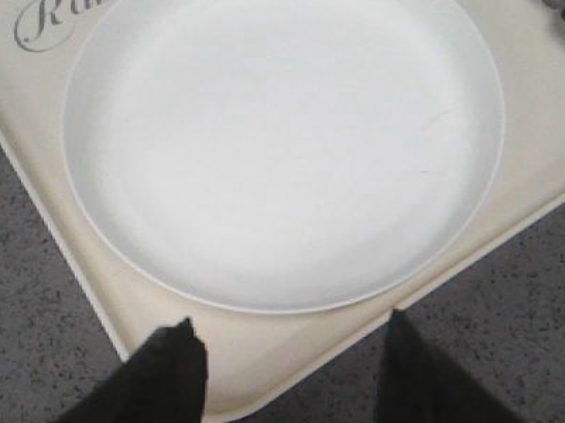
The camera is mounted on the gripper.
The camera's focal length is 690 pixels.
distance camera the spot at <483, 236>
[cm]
It's 28.0 centimetres away.
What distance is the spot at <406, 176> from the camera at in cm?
It's 29.2 centimetres away.
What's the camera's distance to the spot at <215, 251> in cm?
Close to 28.2 centimetres.
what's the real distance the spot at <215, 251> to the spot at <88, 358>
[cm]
Around 6.4 centimetres, point to point.
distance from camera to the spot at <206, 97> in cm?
It's 31.4 centimetres away.
